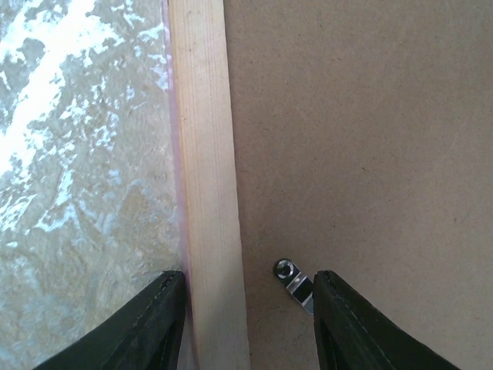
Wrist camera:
(1) What is the remaining forward travel for the fingers to reach the small metal clip?
Solution: About 1.0 cm.
(2) Is the small metal clip left or right of the gripper, and by how much?
Solution: 1.7 cm right.
